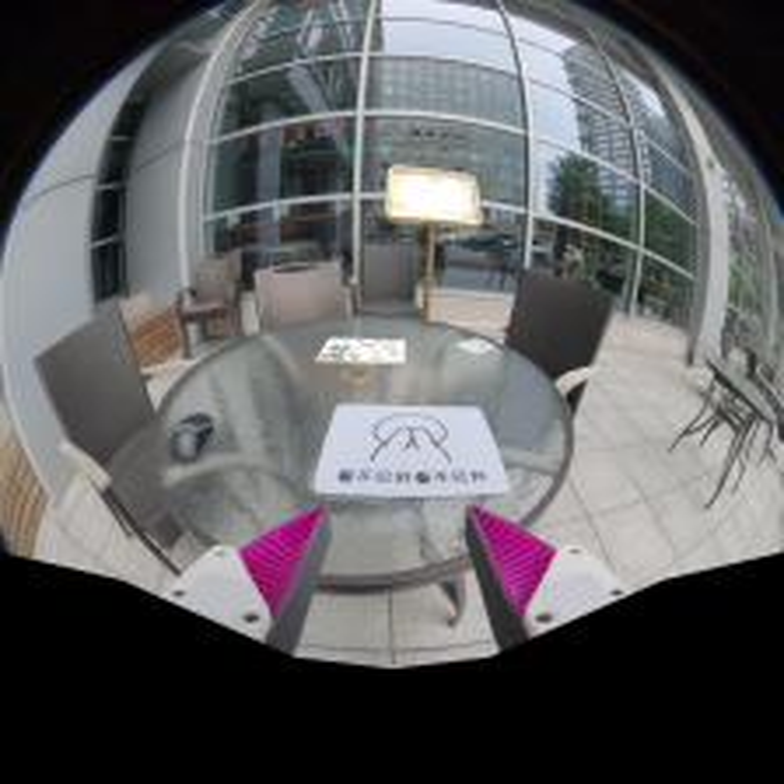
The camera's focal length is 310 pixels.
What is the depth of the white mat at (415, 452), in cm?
47.3
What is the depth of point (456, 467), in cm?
42.2
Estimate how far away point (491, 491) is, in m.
0.38
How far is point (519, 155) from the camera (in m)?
2.25
